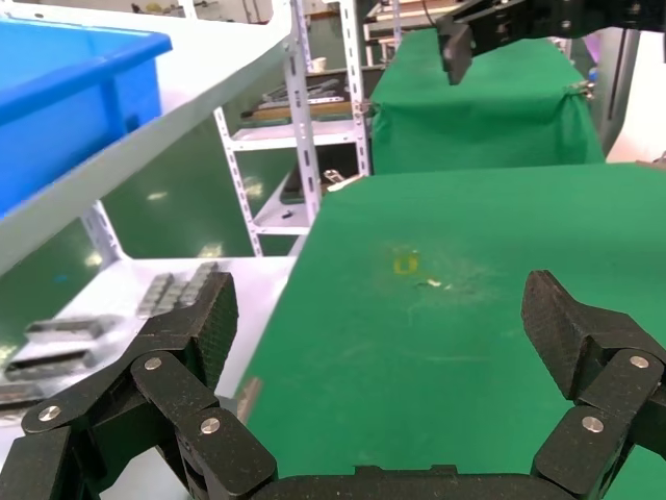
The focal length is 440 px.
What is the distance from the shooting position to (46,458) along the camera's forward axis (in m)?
0.082

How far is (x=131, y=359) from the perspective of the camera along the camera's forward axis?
109 mm

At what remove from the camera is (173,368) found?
4.07 inches

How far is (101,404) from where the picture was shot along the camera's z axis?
97 millimetres

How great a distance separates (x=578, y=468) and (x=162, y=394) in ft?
0.260

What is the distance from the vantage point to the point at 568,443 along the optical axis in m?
0.078

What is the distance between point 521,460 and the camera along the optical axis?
342 mm

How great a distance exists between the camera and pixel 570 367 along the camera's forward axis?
0.398 feet

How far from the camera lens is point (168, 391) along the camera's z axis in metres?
0.096

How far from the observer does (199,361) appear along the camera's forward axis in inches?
4.70

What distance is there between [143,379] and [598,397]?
9.6 centimetres

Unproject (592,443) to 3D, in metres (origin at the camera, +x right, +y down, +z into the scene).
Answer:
(0.045, 0.034, 0.078)

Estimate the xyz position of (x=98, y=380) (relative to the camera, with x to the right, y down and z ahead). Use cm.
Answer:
(-5.3, 3.0, 10.2)

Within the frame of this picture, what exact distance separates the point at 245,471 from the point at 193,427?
0.62 inches

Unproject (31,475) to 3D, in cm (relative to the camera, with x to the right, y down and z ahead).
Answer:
(-5.1, 3.8, 7.8)
